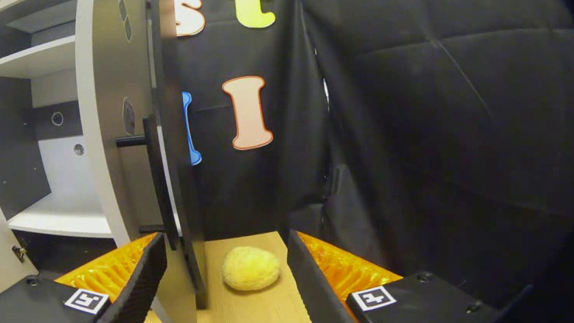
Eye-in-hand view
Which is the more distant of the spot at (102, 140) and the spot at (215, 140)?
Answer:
It would be the spot at (215, 140).
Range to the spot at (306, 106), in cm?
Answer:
That's 97 centimetres.
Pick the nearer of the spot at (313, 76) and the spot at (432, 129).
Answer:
Closer: the spot at (432, 129)
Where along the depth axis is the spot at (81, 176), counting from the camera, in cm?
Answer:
Around 56 centimetres.
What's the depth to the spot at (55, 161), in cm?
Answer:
Depth: 51 centimetres.
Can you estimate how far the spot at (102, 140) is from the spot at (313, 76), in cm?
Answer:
Roughly 91 centimetres in a straight line.
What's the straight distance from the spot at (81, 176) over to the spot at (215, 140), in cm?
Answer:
50 centimetres or so.
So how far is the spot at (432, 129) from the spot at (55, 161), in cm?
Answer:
approx 107 centimetres
